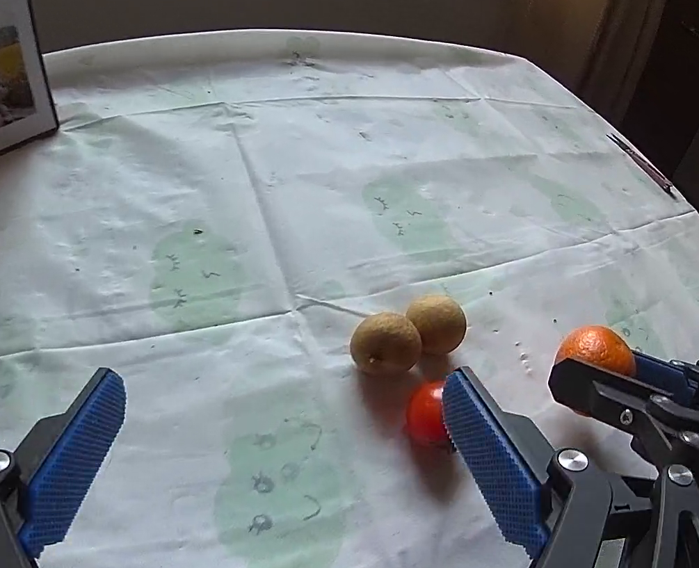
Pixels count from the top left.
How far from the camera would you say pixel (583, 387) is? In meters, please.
0.144 meters
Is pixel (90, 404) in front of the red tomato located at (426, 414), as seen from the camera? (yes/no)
Yes
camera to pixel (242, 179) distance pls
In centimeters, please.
24.1 centimeters
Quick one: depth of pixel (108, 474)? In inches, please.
5.0 inches
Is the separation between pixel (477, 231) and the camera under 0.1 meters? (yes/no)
No
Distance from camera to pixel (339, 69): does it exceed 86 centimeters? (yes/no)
No
